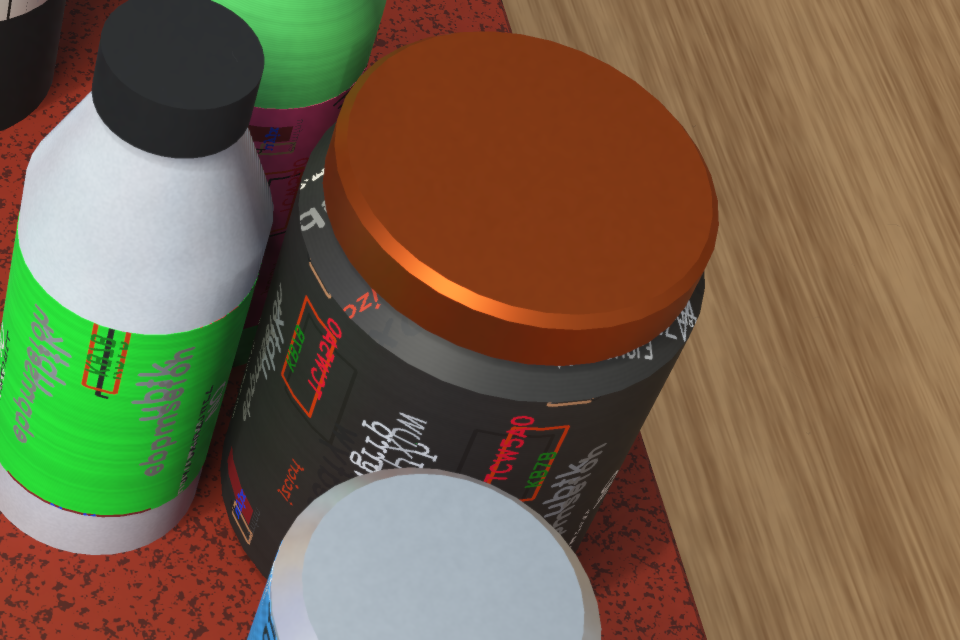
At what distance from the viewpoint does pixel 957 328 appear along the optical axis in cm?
155.7

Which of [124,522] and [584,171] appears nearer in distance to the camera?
[584,171]

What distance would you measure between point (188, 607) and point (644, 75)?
1.183m

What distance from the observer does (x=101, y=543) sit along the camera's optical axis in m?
0.493

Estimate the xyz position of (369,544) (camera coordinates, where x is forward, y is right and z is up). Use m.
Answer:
(0.352, -0.017, -0.035)

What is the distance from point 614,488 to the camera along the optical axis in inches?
21.45

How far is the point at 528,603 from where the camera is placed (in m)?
0.353

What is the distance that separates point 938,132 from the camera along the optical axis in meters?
1.682

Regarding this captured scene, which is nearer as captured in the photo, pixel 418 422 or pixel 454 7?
pixel 418 422

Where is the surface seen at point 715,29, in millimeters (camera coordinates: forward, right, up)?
(1691, 176, 217)

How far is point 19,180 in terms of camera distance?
1.829 feet

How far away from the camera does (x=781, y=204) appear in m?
1.590

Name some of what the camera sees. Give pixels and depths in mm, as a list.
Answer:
- jar [473,285]: 415 mm

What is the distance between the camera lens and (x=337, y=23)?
1.504ft

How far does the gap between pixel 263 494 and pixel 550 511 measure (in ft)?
0.208

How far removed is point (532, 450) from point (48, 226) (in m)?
0.102

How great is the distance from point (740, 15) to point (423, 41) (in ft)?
4.214

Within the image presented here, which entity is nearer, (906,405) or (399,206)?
(399,206)
